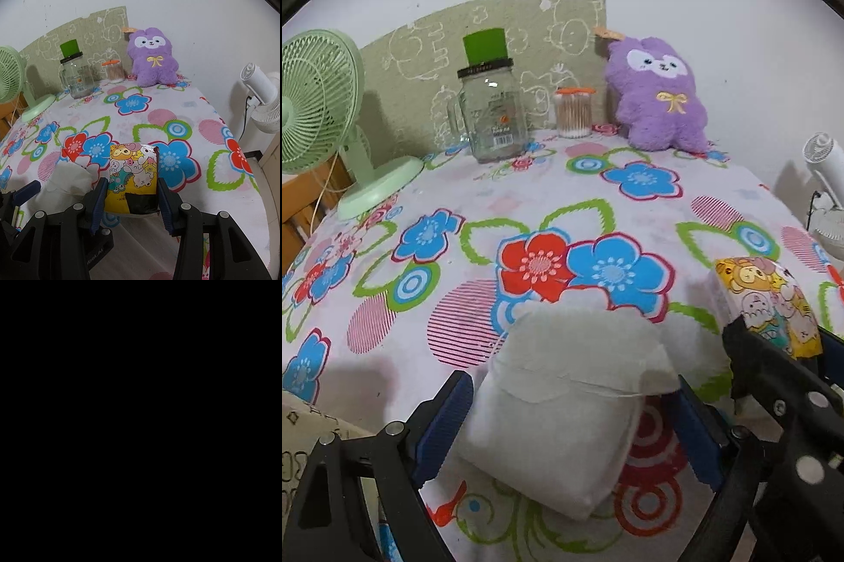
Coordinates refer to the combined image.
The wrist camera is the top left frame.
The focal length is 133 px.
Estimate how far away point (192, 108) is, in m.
0.244
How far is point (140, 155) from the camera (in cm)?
12.7
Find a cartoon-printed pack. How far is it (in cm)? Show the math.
Position in the image: (132, 170)
Opposite edges: (109, 179), (157, 179)
Size in the image = 157 − 109 = 48 px
Physical size ≈ 4.2 cm
Depth = focal length × physical size ÷ size in the image = 133 × 4.2 ÷ 48 = 11.6 cm
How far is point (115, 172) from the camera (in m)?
0.117
